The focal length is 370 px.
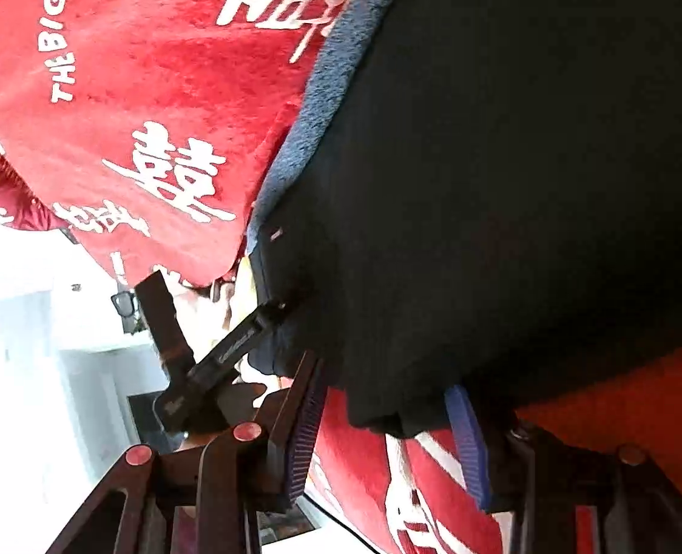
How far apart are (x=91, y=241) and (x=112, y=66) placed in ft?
2.354

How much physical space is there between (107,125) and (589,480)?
1.637 ft

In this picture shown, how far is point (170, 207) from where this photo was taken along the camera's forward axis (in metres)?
0.522

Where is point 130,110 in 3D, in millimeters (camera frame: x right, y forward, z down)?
(-234, 328, -174)

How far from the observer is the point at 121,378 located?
3536mm

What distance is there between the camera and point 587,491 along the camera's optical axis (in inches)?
2.34

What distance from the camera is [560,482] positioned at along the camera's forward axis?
5.8cm

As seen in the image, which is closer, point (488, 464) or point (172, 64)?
point (488, 464)

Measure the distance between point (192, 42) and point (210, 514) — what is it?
32.2 cm

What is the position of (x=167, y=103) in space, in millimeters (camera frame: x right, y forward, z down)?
(-183, 323, -173)

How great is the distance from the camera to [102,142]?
15.31 inches

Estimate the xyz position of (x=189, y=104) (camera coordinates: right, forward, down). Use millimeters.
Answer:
(-157, 325, -170)

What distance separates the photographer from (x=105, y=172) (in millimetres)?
464

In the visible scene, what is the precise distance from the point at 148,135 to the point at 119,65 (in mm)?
111

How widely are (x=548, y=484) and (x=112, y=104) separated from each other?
453mm

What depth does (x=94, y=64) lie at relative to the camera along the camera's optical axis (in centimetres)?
25.7

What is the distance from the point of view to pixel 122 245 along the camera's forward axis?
859mm

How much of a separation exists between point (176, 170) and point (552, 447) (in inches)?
18.63

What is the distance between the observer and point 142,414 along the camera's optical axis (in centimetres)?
353.2
